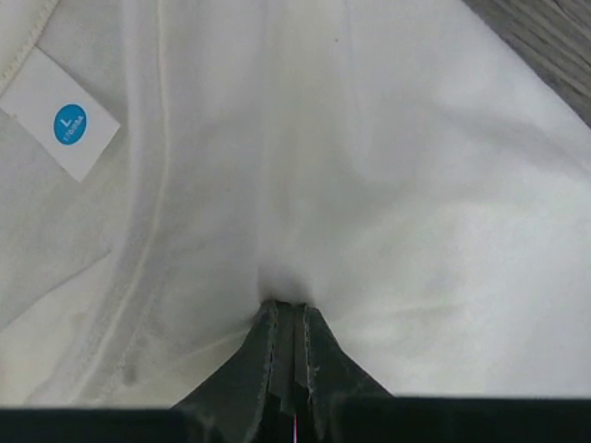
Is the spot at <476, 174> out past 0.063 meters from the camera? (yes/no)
yes
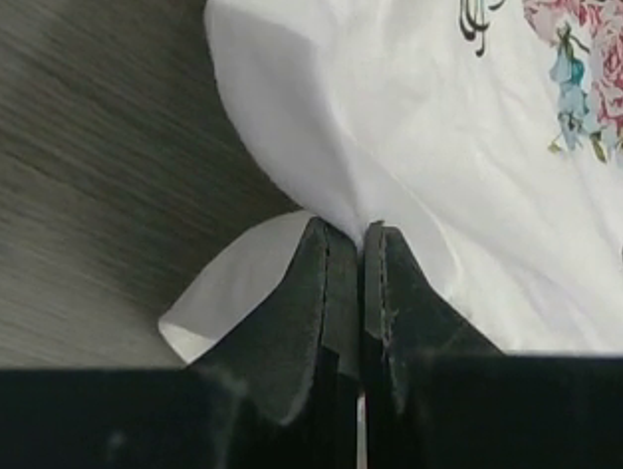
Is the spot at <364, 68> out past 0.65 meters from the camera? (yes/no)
no
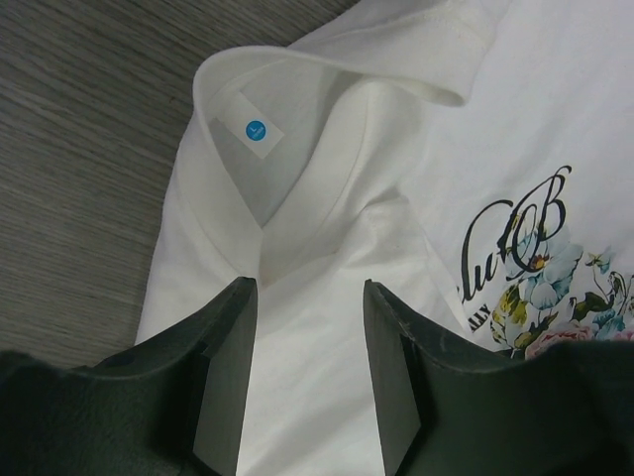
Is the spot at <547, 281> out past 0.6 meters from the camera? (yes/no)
no
